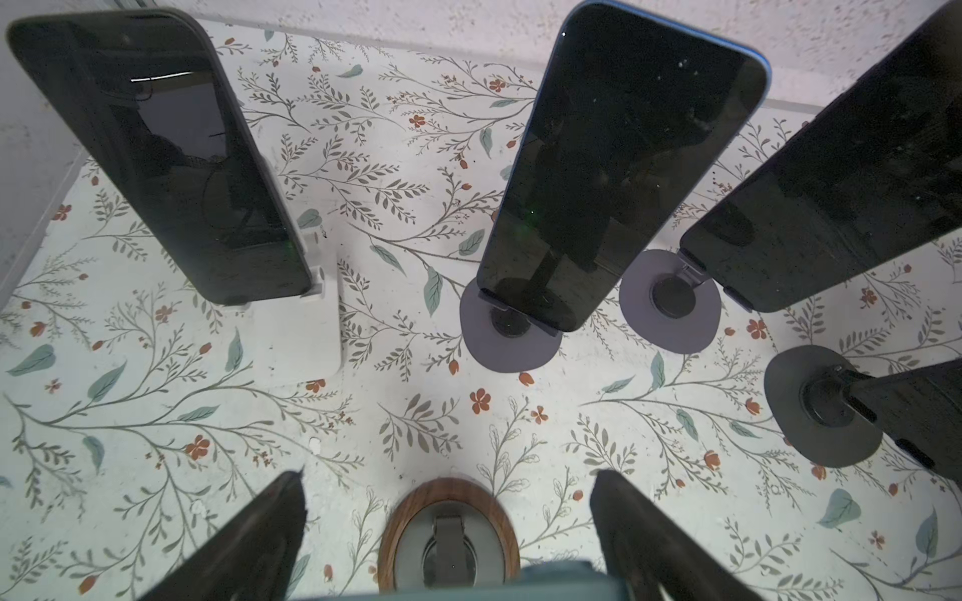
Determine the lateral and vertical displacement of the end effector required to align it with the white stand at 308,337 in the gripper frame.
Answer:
left 11.2 cm, down 5.2 cm
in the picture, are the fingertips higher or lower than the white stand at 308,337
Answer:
lower
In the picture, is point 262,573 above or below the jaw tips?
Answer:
below
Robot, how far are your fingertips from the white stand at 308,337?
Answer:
approx. 19.6 cm
